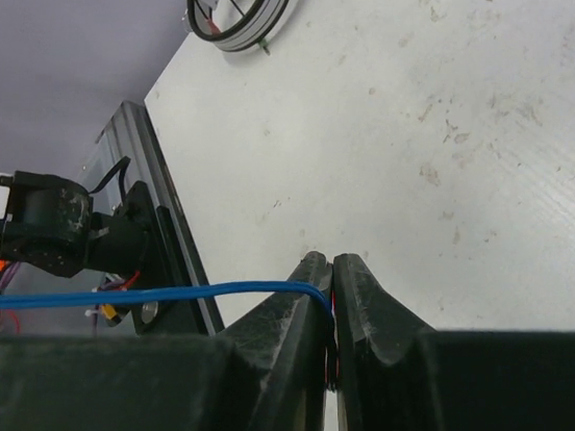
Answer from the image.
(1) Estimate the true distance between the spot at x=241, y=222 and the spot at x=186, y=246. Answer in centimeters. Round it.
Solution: About 9 cm apart.
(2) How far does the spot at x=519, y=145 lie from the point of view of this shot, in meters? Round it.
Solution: Approximately 0.27 m.
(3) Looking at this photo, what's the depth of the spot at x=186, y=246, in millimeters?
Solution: It's 512 mm away.
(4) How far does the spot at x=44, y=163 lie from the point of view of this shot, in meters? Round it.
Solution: Somewhere near 0.76 m.
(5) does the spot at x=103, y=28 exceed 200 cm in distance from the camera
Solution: No.
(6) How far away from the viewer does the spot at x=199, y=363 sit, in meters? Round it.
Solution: That's 0.04 m.
